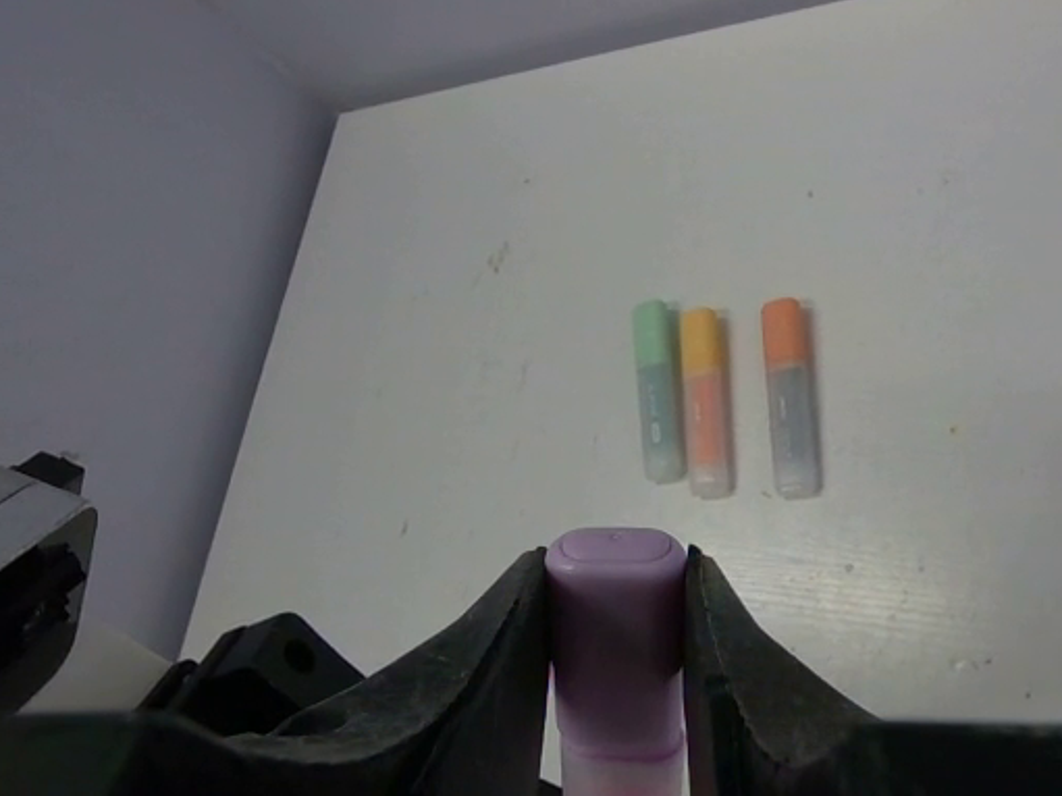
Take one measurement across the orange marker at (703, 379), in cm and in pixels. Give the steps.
Real span ~ 11.8 cm
Endpoints: (699, 308), (710, 497)
Span in the image = sqrt((710 - 699)**2 + (497 - 308)**2) = 189 px
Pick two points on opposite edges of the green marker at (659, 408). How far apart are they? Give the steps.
Real span ~ 11.7 cm
Endpoints: (653, 301), (664, 482)
Span in the image = sqrt((664 - 653)**2 + (482 - 301)**2) = 181 px
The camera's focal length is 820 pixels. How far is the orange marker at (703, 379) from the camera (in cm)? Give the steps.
Depth = focal length * real span / span in the image = 820 * 11.8 / 189 = 51.2 cm
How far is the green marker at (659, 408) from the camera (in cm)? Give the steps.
Depth = focal length * real span / span in the image = 820 * 11.7 / 181 = 53.0 cm
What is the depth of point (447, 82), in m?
0.726
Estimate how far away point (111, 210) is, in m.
0.645
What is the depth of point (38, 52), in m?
0.597
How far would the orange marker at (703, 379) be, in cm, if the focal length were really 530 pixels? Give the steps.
Depth = focal length * real span / span in the image = 530 * 11.8 / 189 = 33.1 cm
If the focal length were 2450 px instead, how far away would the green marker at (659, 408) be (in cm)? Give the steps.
Depth = focal length * real span / span in the image = 2450 * 11.7 / 181 = 158.4 cm
